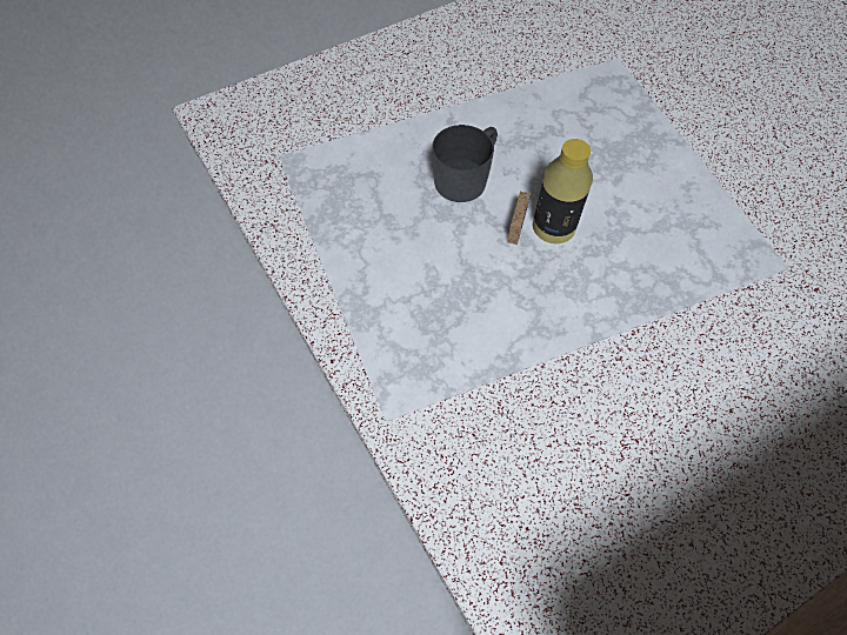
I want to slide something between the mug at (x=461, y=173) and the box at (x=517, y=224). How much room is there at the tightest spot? approximately 4.6 cm
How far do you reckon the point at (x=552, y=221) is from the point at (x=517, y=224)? approximately 4.0 cm
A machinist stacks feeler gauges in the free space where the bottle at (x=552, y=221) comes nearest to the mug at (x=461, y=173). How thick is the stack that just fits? approximately 6.9 cm
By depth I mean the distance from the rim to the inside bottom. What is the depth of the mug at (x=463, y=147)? approximately 5.4 cm
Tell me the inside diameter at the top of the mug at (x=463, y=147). approximately 7.0 cm
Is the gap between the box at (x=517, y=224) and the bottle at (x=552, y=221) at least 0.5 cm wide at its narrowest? yep
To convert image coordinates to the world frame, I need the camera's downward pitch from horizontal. approximately 60°
